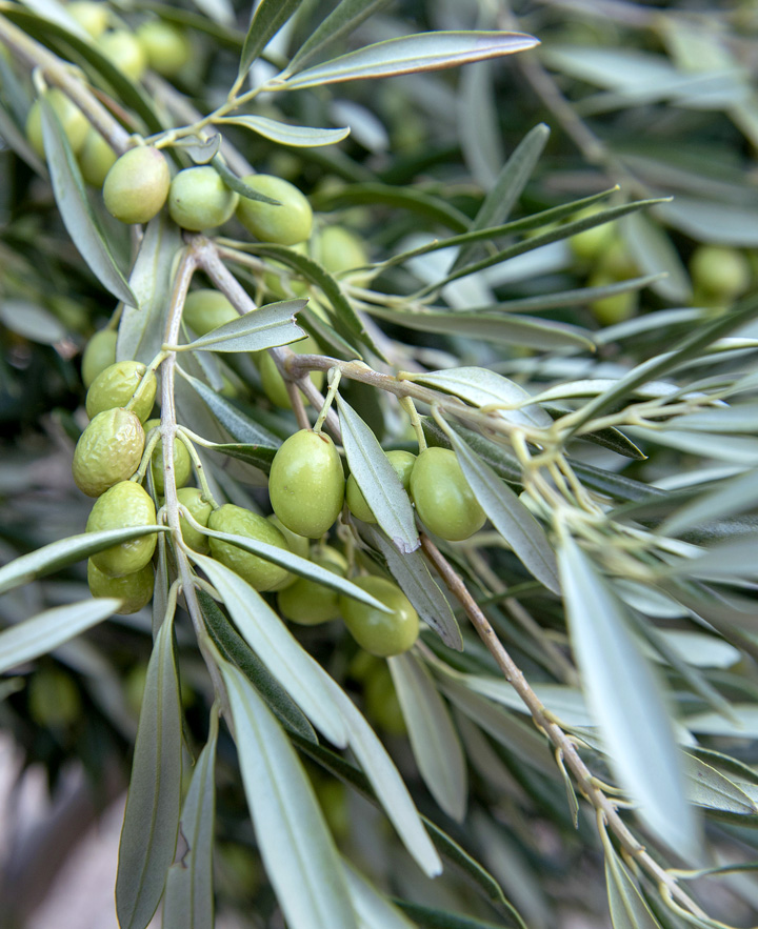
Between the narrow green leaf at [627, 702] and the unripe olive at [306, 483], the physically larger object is the narrow green leaf.
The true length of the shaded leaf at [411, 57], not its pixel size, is 6 cm.
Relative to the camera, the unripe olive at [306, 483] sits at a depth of 17 cm.
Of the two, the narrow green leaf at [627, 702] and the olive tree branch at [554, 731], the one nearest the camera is the narrow green leaf.
